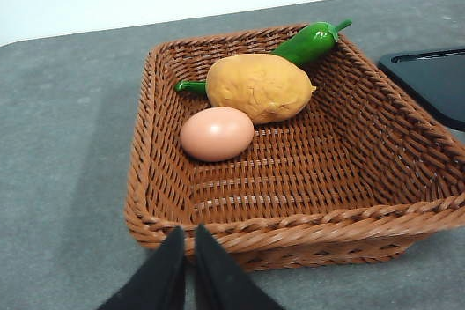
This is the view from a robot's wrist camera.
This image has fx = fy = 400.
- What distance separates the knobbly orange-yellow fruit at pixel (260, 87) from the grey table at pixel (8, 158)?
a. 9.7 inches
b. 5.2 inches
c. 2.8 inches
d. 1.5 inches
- a
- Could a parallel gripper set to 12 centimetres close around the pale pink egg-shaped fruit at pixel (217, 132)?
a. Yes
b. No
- a
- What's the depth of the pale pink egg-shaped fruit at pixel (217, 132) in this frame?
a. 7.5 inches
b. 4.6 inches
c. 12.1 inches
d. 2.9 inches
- c
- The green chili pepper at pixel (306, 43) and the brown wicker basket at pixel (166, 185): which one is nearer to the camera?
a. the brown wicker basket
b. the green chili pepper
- a
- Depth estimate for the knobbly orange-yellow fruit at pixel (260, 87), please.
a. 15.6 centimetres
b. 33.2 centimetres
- b
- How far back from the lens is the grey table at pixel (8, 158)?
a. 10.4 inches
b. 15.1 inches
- b
